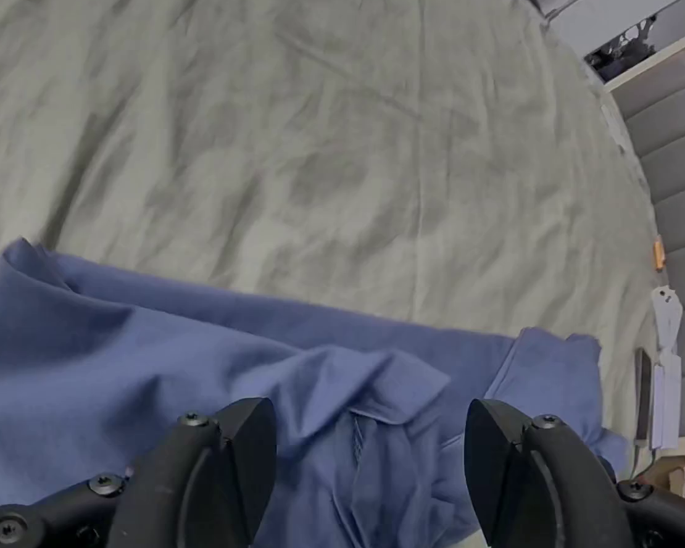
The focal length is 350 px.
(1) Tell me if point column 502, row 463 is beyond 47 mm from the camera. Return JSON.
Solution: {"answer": true}
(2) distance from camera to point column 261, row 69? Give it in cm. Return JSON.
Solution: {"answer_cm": 21.2}
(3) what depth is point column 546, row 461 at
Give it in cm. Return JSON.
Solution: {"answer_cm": 6.4}
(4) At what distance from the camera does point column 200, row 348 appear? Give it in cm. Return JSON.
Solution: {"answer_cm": 15.4}
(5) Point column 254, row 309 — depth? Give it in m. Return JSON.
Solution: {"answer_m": 0.166}
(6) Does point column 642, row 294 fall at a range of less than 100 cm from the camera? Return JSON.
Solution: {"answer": true}
